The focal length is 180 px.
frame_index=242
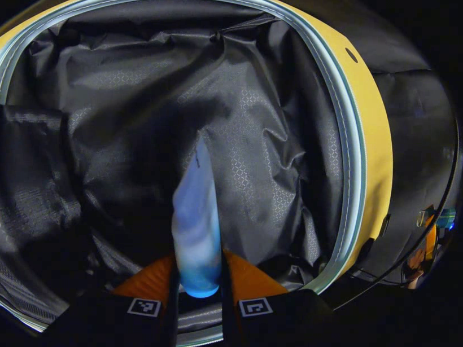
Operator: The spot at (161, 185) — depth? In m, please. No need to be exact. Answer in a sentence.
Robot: The spot at (161, 185) appears at a camera distance of 0.13 m.
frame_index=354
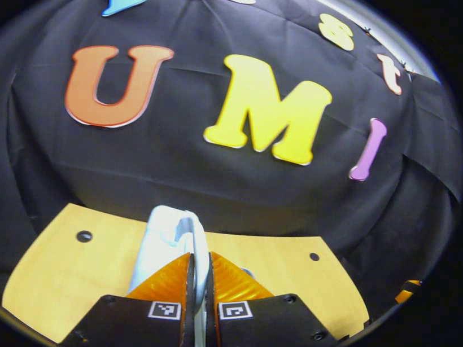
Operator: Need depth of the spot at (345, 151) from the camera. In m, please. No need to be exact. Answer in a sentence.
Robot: The estimated depth of the spot at (345, 151) from the camera is 0.58 m.
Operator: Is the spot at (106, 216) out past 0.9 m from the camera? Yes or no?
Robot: no
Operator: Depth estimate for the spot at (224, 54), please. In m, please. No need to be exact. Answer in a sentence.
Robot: From the viewpoint of this photo, the spot at (224, 54) is 0.38 m away.
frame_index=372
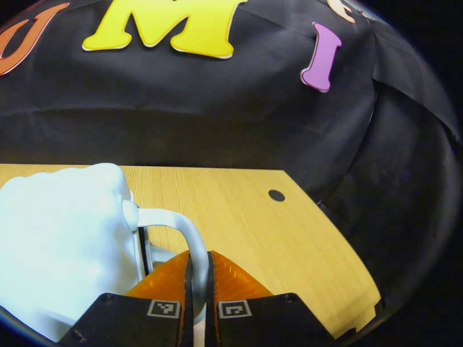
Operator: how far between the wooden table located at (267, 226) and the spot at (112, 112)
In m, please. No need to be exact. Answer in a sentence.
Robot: From the wooden table located at (267, 226) to the spot at (112, 112) it is 0.47 m.
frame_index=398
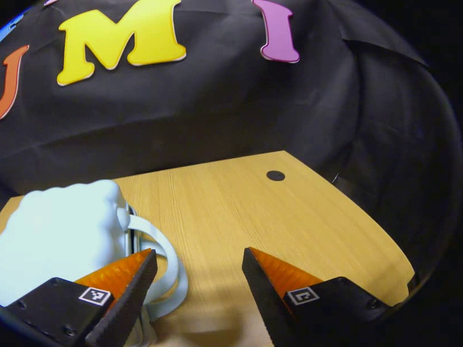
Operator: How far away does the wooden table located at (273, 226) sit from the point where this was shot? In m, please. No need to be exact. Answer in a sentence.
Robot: The camera sees the wooden table located at (273, 226) at a depth of 0.34 m.
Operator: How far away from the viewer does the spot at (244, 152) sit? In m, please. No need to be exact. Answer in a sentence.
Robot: Along the camera's viewing axis, the spot at (244, 152) is 0.58 m out.
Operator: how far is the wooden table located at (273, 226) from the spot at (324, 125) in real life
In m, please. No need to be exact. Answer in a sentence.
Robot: The distance separating the spot at (324, 125) and the wooden table located at (273, 226) is roughly 0.55 m.
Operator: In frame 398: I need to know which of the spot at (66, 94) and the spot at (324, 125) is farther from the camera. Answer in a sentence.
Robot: Depth comparison of the spot at (66, 94) and the spot at (324, 125): the farther is the spot at (324, 125).
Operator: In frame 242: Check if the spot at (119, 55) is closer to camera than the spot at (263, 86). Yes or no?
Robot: yes
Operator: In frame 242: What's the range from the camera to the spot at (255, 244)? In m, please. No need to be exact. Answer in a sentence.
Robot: The image puts the spot at (255, 244) at a depth of 0.17 m.
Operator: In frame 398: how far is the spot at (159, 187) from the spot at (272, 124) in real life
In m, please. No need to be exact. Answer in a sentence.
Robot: From the spot at (272, 124) to the spot at (159, 187) it is 0.42 m.
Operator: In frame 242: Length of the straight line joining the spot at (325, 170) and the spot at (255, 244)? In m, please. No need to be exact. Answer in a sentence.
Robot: The real-world distance between the spot at (325, 170) and the spot at (255, 244) is approximately 0.11 m.
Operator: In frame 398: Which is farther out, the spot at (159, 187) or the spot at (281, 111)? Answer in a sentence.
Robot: Depth comparison of the spot at (159, 187) and the spot at (281, 111): the farther is the spot at (281, 111).
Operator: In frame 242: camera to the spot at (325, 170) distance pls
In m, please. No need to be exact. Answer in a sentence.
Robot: Looking through the camera, the spot at (325, 170) is about 0.15 m away.
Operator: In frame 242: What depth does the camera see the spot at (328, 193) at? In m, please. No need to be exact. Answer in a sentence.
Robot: As far as I can tell, the spot at (328, 193) is 0.16 m from the camera.
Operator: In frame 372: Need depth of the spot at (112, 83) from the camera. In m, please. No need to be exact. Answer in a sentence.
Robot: Relative to the camera, the spot at (112, 83) sits at a depth of 0.28 m.
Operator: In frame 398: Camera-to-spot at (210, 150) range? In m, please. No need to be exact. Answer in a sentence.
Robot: Seen from the camera, the spot at (210, 150) lies at a depth of 0.53 m.
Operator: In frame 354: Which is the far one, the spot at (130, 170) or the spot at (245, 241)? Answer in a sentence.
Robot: Given the spot at (130, 170) and the spot at (245, 241), the farther one from the lens is the spot at (245, 241).
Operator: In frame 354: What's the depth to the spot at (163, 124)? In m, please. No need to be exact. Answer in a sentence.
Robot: Measured from the camera, the spot at (163, 124) is 0.42 m away.
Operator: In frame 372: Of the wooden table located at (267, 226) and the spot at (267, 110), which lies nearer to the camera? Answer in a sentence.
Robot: Looking at the wooden table located at (267, 226) and the spot at (267, 110), what sits nearer the lens is the wooden table located at (267, 226).
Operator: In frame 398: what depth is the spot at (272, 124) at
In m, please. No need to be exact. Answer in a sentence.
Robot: From where the picture was taken, the spot at (272, 124) is about 0.56 m away.
